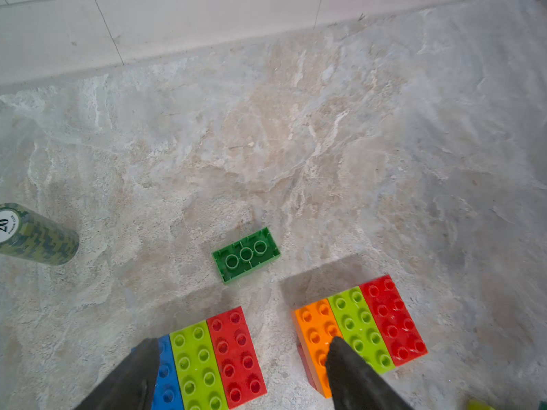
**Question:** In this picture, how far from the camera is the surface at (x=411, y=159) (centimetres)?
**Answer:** 32 centimeters

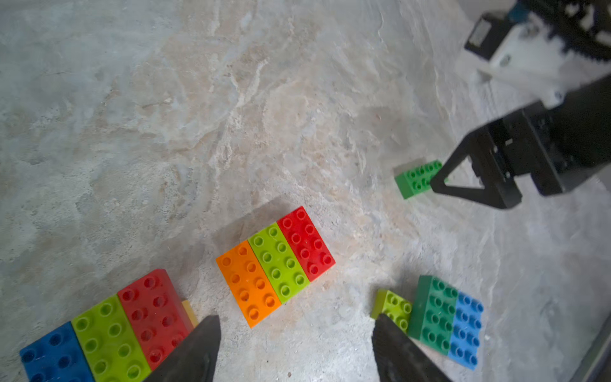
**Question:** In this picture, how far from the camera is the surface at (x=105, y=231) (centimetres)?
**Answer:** 21 centimeters

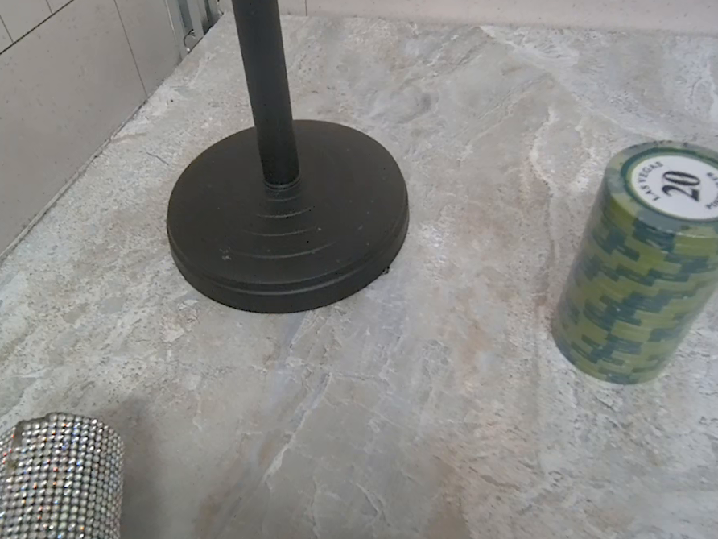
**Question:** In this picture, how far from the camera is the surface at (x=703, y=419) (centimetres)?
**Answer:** 19 centimeters

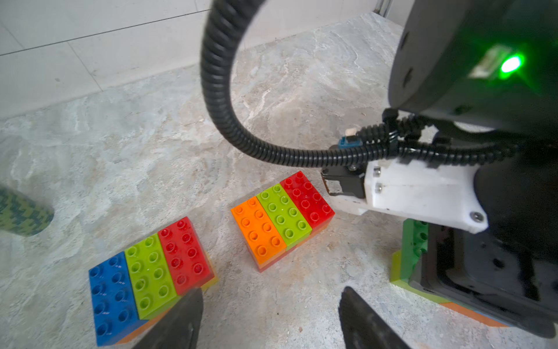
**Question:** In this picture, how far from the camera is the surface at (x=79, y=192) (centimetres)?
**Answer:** 26 centimeters

